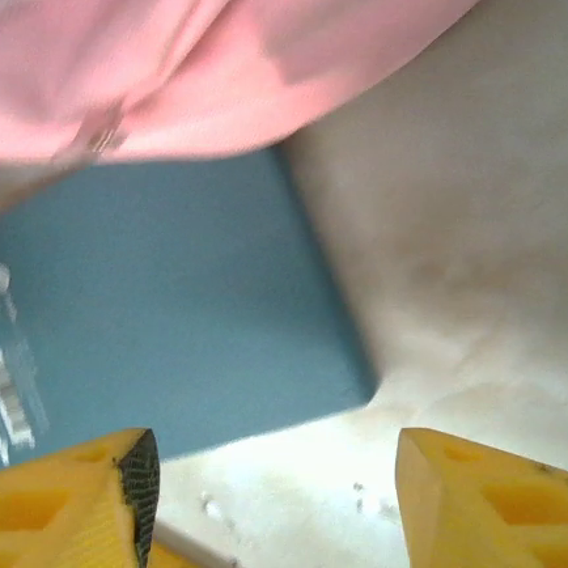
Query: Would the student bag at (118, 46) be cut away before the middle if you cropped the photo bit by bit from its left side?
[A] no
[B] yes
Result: B
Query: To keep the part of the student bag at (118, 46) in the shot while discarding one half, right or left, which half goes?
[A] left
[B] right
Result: B
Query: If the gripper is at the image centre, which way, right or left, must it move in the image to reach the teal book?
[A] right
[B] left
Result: B
